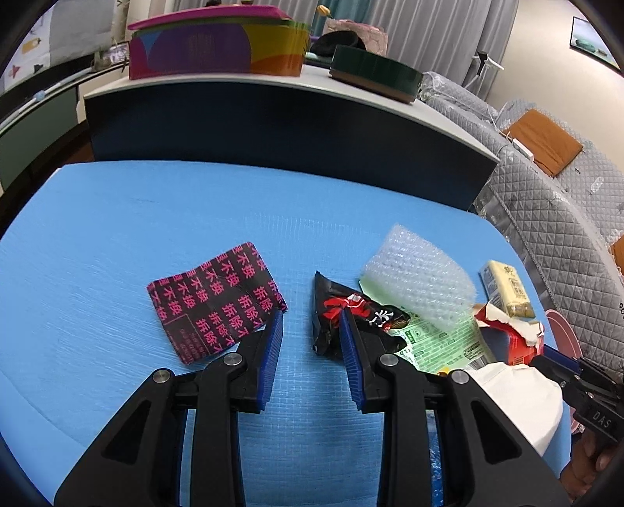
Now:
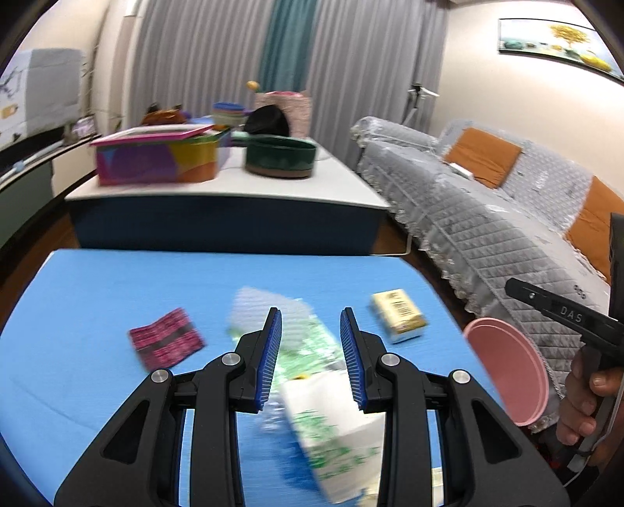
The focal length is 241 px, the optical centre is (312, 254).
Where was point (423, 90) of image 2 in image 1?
[489, 59]
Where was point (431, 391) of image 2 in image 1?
on the gripper
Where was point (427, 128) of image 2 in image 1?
[486, 99]
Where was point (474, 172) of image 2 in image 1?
[534, 154]
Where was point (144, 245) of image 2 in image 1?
[185, 153]
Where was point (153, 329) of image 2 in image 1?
[195, 279]
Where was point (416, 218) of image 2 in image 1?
hidden
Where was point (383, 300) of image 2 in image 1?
[500, 271]
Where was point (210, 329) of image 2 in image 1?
[294, 282]
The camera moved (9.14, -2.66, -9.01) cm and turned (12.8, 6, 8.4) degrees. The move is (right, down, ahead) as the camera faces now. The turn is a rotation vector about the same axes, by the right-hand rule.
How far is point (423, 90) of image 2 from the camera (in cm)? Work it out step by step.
Same point in image 1: (489, 59)
Lens distortion: too large to triangulate
Depth ≈ 161.5 cm
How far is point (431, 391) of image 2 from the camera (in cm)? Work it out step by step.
Same point in image 1: it moves with the camera, so can't triangulate
Depth ≈ 6.5 cm
